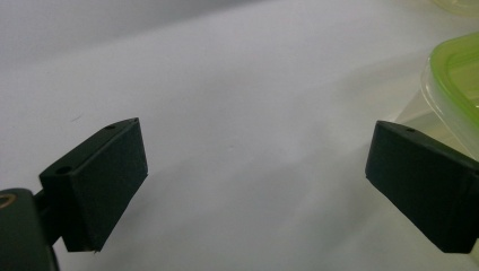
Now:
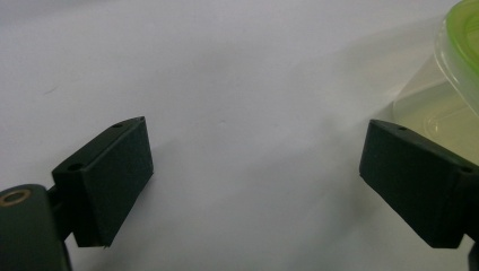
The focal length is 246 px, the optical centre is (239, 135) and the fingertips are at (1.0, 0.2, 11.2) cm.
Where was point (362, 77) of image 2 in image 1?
[360, 104]
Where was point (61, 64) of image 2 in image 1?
[85, 95]
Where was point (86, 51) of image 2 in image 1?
[107, 82]
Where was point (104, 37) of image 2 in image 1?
[124, 69]
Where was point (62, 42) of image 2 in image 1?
[87, 74]
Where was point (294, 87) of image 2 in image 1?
[296, 114]
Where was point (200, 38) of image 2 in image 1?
[209, 69]
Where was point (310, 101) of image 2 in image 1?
[312, 126]
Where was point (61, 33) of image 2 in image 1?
[86, 66]
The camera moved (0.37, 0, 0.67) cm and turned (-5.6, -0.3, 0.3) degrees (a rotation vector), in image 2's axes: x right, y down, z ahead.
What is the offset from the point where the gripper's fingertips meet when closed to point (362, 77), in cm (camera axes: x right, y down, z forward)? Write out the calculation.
In image 1: (360, 104)
Lens distortion: small
Corrected for the turn = (360, 104) rotated by (5.6, 0.3, -0.3) degrees = (364, 78)
Parallax in x = 364 - 362 = 2 px, too small to triangulate
Estimated depth ≈ 13.8 cm
Right of the camera = (x - centre x) × depth / focal length = (362 - 239) × 13.8 / 246 = 6.9 cm
Down from the camera = (y - centre y) × depth / focal length = (77 - 135) × 13.8 / 246 = -3.3 cm
From the fingertips = (right, down, depth) - fingertips = (6.9, -3.3, 13.8) - (1.0, 0.2, 11.2) = (5.9, -3.5, 2.6) cm
Is that point where the fingertips would close? no
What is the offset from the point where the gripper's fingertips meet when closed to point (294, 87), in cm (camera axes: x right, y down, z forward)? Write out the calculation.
In image 1: (296, 114)
Lens distortion: small
Corrected for the turn = (296, 114) rotated by (5.6, 0.3, -0.3) degrees = (298, 89)
Parallax in x = 298 - 294 = 4 px, too small to triangulate
Estimated depth ≈ 12.9 cm
Right of the camera = (x - centre x) × depth / focal length = (294 - 239) × 12.9 / 246 = 2.9 cm
Down from the camera = (y - centre y) × depth / focal length = (87 - 135) × 12.9 / 246 = -2.5 cm
From the fingertips = (right, down, depth) - fingertips = (2.9, -2.5, 12.9) - (1.0, 0.2, 11.2) = (1.9, -2.7, 1.7) cm
Is that point where the fingertips would close? no
